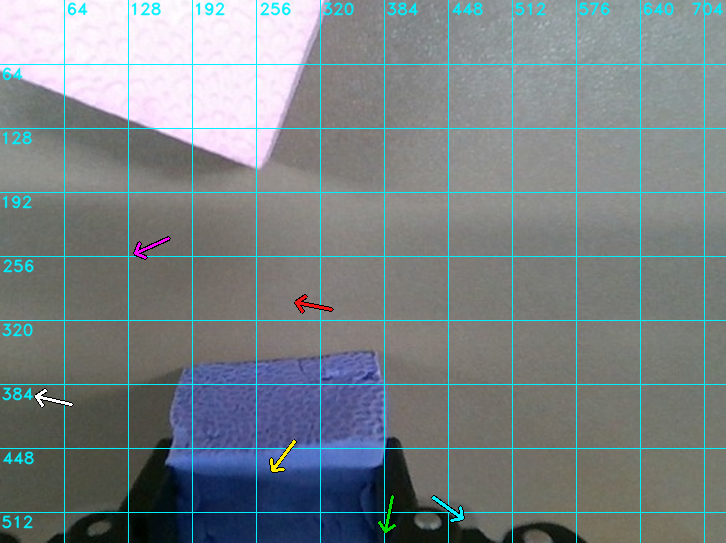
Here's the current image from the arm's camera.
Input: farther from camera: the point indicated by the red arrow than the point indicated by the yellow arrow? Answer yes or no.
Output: yes
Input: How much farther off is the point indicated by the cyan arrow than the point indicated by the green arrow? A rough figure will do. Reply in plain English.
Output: With the point indicated by the green arrow set to zero depth, the point indicated by the cyan arrow sits at 9 centimetres.
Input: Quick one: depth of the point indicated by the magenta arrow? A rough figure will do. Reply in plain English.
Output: The z-distance from the camera to the point indicated by the magenta arrow is 18 centimetres.
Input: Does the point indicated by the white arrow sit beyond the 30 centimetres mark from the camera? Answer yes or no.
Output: no
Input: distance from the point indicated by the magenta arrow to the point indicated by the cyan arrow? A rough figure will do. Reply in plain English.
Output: Taking depth into account, the point indicated by the magenta arrow and the point indicated by the cyan arrow are 14 centimetres apart.
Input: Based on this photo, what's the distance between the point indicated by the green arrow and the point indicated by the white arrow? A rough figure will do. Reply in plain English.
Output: The distance of the point indicated by the green arrow from the point indicated by the white arrow is about 12 centimetres.
